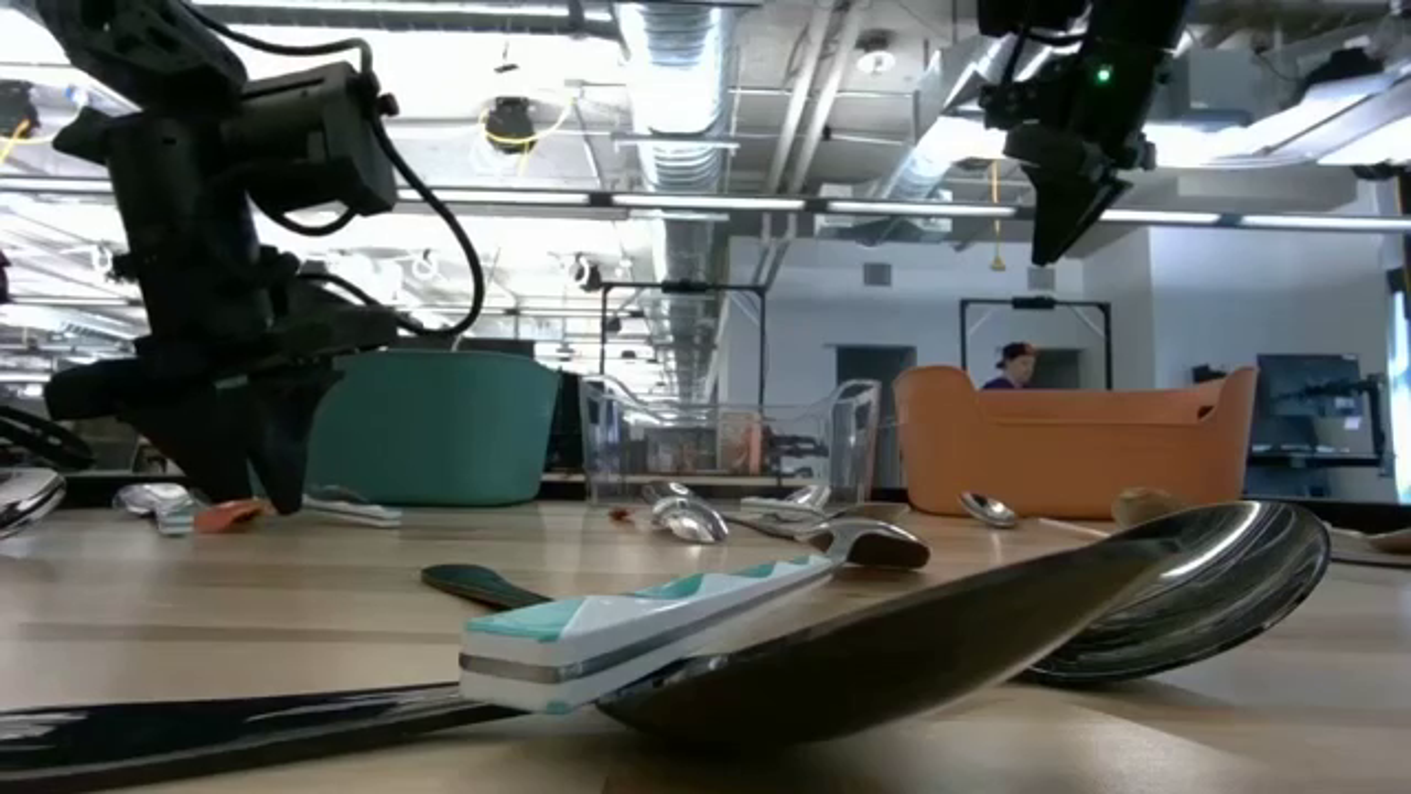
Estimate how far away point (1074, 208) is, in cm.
51.3
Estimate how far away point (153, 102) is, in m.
0.369
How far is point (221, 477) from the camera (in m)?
0.388
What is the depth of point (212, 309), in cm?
36.0
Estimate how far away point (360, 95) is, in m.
0.384
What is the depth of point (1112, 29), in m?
0.474
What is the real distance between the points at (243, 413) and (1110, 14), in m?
0.571
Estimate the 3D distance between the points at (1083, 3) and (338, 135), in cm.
48.4
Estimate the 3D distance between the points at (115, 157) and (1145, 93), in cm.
60.6
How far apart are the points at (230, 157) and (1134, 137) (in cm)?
55.6
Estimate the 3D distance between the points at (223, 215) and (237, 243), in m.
0.015
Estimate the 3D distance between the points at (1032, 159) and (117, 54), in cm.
50.9
